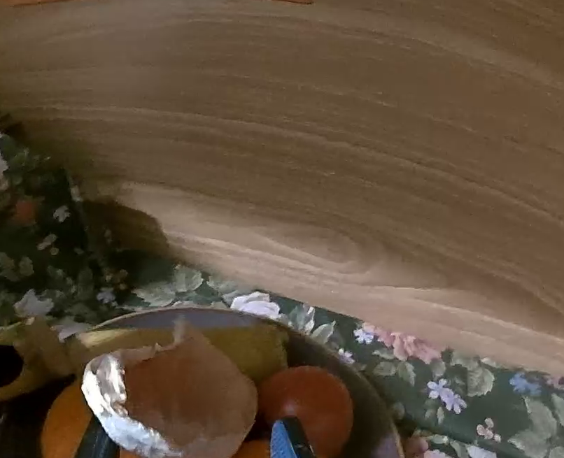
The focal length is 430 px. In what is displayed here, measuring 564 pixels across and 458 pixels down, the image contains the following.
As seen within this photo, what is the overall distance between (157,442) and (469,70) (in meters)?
0.229

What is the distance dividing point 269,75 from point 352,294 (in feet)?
0.494

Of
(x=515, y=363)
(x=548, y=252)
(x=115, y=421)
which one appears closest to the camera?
(x=115, y=421)

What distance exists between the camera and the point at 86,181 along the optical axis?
299 mm

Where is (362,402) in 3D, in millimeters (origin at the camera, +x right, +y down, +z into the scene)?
(45, 88, 213)

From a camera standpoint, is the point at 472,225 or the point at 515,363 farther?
the point at 515,363

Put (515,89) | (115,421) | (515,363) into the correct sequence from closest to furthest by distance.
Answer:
1. (115,421)
2. (515,89)
3. (515,363)

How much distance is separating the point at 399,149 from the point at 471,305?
0.376 feet

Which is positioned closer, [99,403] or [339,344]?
[99,403]

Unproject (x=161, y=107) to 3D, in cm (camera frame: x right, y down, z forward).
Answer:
(-7.3, -8.0, 26.3)

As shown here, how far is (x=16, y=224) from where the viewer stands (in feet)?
0.802

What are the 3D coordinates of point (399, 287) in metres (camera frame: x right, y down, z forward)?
(0.079, 0.035, 0.280)

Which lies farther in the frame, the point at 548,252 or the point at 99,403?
the point at 548,252

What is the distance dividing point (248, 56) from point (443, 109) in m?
0.112

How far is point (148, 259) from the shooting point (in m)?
0.297

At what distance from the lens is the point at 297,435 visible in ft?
0.337

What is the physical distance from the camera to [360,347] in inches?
10.57

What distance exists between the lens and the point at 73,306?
0.272 m

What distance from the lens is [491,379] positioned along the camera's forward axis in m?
0.260

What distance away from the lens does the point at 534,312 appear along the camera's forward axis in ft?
0.853

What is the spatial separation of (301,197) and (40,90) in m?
0.202

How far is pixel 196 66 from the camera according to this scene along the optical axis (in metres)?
0.246

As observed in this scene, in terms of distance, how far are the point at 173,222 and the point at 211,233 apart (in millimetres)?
29
